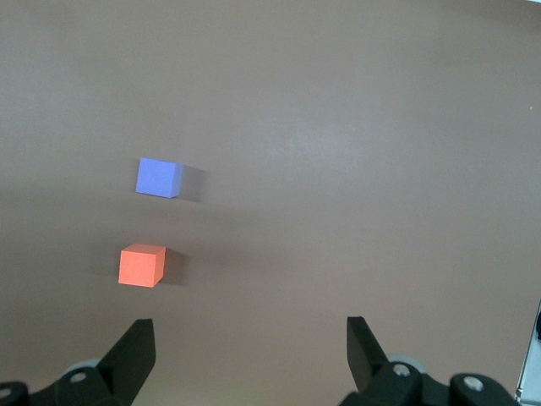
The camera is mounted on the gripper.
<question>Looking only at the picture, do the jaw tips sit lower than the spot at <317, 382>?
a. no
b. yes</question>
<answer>a</answer>
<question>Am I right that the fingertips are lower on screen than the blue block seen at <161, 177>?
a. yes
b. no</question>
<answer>a</answer>
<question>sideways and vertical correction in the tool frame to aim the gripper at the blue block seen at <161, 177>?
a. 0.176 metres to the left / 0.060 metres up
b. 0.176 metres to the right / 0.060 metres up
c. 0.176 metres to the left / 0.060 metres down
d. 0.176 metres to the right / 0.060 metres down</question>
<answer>a</answer>
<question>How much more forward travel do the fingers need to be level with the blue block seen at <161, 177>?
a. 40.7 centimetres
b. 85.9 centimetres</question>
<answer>a</answer>
